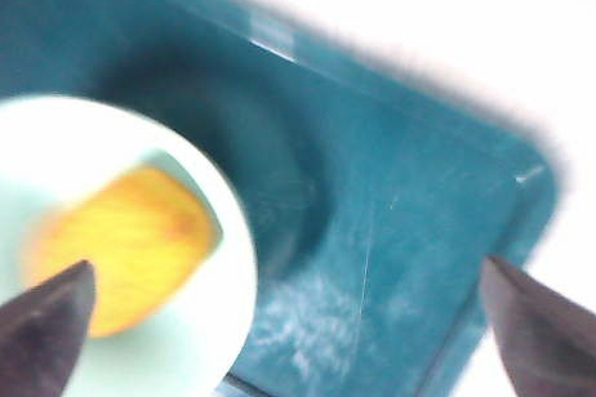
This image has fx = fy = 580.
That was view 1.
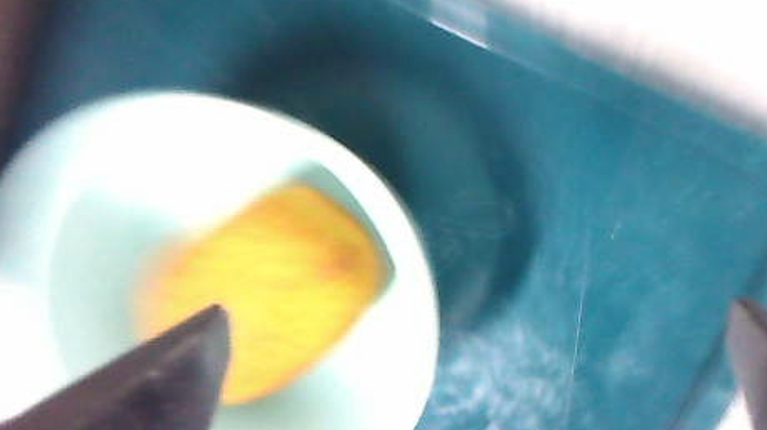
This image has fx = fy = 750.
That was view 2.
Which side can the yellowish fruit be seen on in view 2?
left
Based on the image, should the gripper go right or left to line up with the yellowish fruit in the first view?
left
